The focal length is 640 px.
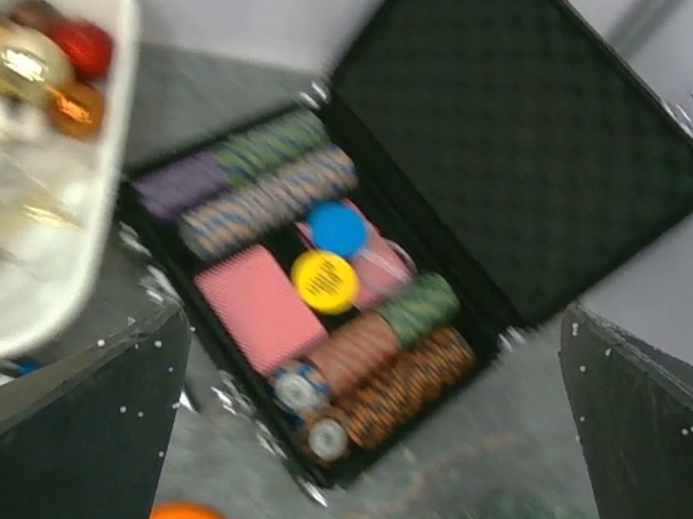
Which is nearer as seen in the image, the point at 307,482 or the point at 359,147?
the point at 307,482

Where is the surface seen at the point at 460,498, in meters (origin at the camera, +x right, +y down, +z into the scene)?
(0.090, 0.188, 0.501)

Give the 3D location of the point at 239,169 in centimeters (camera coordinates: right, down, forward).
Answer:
(-8.7, -7.4, 53.3)

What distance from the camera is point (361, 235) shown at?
0.554 metres

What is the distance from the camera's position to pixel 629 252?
1.545ft

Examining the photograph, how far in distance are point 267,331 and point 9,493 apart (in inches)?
16.46

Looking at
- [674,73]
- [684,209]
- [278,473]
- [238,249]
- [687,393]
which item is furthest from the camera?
[674,73]

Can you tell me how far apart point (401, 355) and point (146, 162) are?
25.5 centimetres

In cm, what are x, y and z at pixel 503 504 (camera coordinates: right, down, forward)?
(12.6, 19.6, 50.8)

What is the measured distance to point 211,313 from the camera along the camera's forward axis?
0.477 m

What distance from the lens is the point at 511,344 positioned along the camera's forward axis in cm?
53.5

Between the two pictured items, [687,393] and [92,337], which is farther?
[92,337]

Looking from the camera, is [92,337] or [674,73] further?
[674,73]

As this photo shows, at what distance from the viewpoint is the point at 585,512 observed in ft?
1.714

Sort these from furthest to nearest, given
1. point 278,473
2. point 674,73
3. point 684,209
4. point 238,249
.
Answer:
point 674,73, point 238,249, point 278,473, point 684,209

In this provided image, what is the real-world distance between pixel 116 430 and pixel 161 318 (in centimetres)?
2.9

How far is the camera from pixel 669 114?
0.430 metres

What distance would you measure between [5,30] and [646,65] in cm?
57.8

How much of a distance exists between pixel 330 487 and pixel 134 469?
35.0 cm

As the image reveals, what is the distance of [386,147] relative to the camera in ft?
1.904

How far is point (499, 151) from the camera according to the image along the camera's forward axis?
20.27 inches

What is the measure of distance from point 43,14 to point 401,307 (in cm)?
39.2

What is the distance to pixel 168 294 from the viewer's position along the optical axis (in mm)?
483
